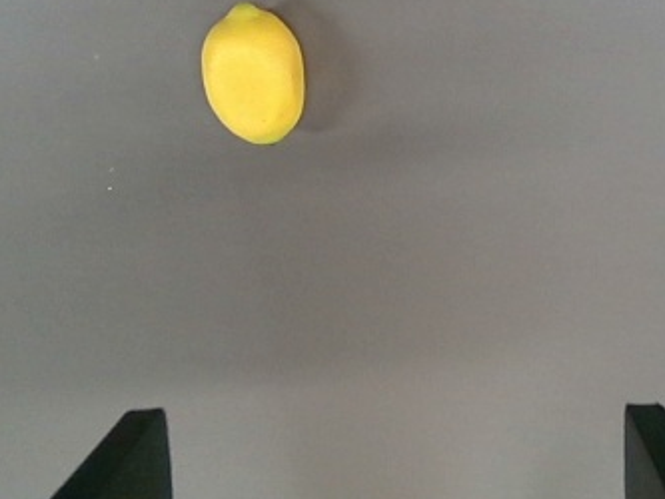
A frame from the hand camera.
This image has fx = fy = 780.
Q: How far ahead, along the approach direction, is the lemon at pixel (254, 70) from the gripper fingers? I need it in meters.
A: About 0.325 m.
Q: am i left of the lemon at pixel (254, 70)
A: No.
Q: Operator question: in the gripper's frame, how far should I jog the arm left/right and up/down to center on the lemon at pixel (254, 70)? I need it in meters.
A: 0.106 m left, then 0.065 m up.
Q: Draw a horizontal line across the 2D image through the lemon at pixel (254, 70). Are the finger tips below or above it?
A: Below.
